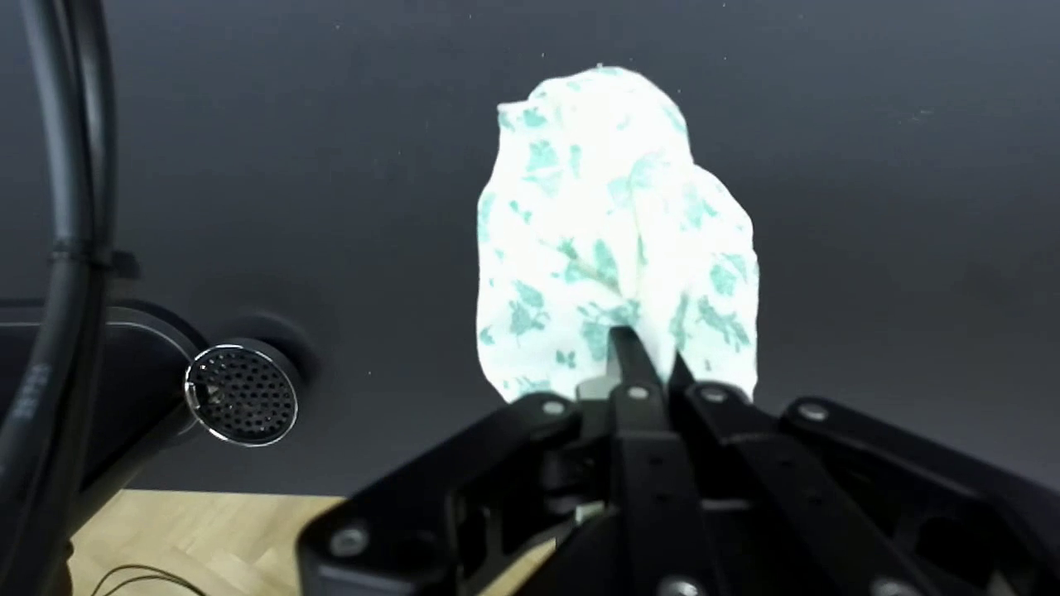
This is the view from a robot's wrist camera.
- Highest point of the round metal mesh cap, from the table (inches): 1.3
